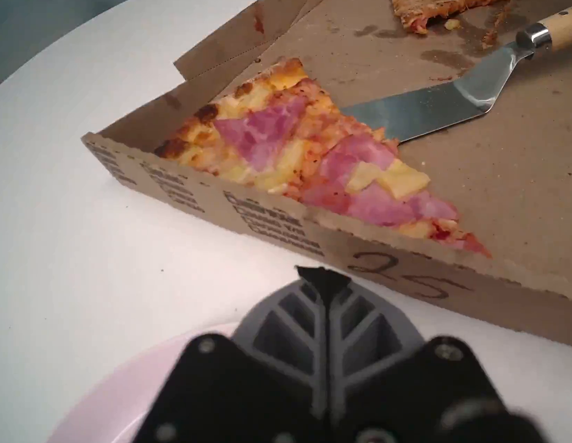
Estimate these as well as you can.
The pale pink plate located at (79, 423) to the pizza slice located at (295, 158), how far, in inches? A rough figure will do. approx. 6 in
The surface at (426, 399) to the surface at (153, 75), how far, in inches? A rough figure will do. approx. 14 in
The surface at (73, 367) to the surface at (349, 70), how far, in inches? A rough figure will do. approx. 10 in
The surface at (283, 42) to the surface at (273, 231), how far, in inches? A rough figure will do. approx. 9 in
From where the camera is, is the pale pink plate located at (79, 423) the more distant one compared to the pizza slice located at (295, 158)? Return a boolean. false
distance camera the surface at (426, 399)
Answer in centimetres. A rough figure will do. approx. 6 cm
